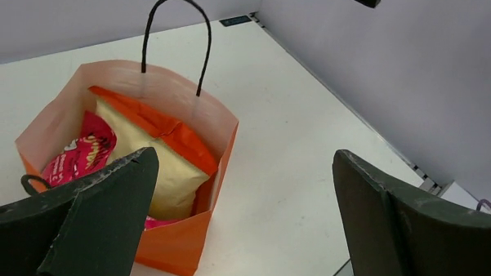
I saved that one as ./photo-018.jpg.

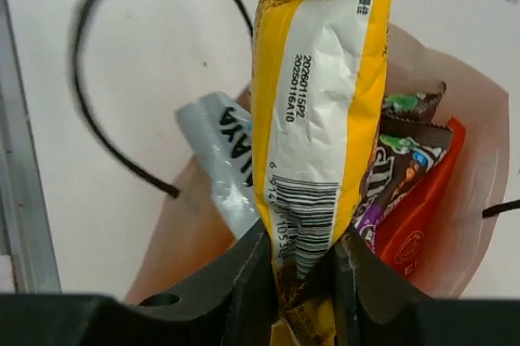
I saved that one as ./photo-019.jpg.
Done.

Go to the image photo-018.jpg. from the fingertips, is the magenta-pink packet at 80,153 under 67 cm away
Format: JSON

{"estimate": true}

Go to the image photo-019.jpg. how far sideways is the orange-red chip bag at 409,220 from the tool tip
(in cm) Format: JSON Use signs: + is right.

{"right_cm": 5.5}

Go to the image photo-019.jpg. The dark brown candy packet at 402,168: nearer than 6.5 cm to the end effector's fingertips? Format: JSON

{"estimate": false}

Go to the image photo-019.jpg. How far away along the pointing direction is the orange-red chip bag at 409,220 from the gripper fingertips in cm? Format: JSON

{"estimate_cm": 5.4}

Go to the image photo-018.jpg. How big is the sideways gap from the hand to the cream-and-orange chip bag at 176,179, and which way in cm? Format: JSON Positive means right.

{"right_cm": -7.8}

